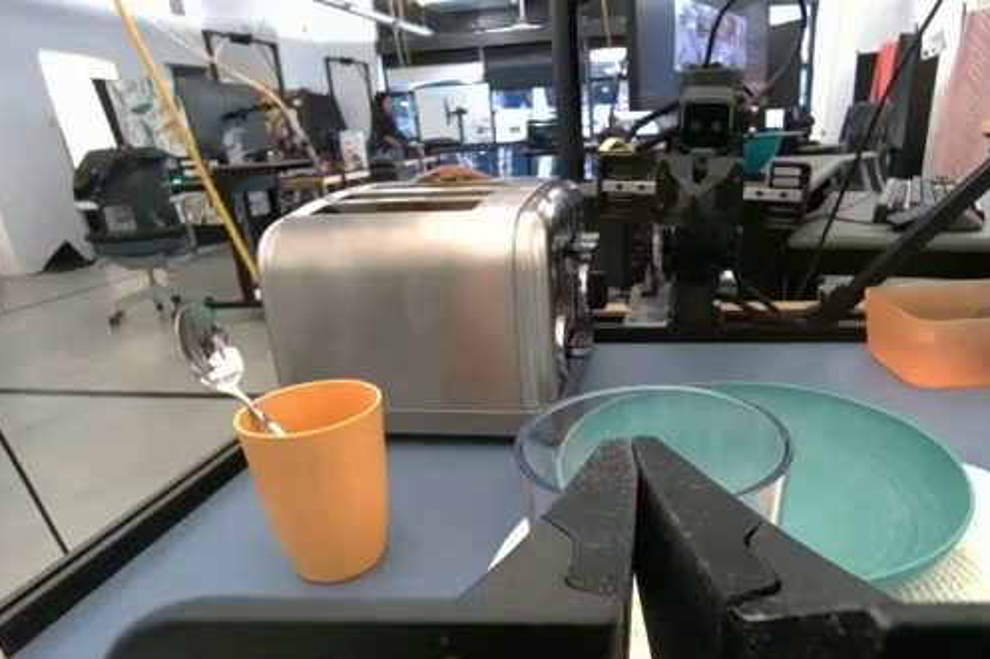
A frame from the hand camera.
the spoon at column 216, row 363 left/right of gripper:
left
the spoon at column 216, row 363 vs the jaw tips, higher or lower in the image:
higher
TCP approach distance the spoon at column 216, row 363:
9.5 inches
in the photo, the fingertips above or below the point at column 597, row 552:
above
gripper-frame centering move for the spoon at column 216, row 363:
8.3 inches left / 2.6 inches down
